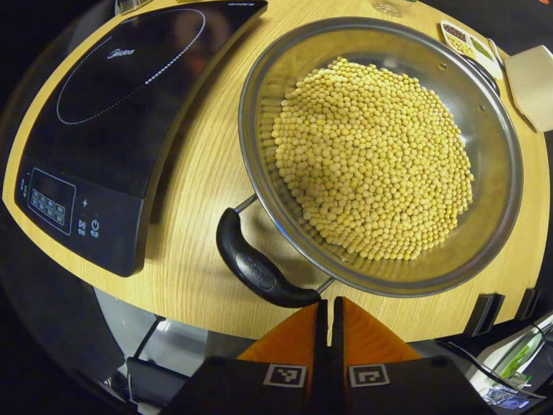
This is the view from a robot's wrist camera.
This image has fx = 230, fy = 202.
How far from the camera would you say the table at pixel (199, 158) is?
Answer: Roughly 19.1 cm.
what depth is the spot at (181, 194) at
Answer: Roughly 18.9 cm.
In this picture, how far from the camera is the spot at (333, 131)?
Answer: Roughly 17.5 cm.
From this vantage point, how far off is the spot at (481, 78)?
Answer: Roughly 11.9 cm.
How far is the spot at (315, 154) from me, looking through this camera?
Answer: Roughly 17.4 cm.
